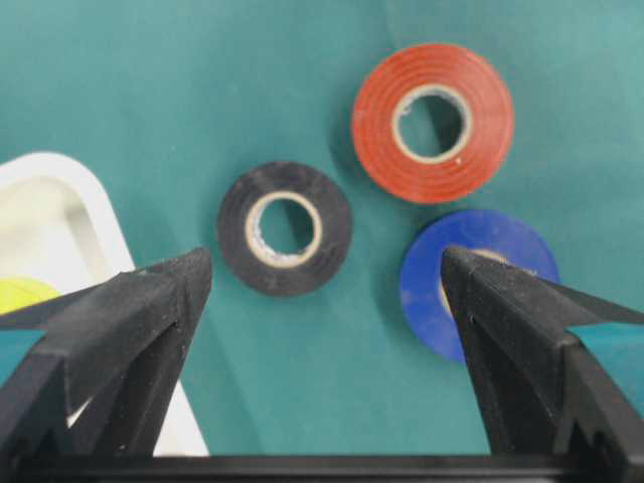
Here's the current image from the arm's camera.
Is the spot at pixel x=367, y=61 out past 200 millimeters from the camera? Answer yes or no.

yes

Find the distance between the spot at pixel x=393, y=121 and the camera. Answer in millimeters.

307 millimeters.

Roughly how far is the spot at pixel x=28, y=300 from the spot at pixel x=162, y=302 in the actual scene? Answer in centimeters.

That's roughly 23.5 centimeters.

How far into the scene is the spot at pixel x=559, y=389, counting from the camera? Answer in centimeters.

About 9.8 centimeters.

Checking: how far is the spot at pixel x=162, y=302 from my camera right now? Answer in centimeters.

Somewhere near 13.0 centimeters.

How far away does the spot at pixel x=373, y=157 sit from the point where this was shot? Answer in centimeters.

It's roughly 30.9 centimeters from the lens.

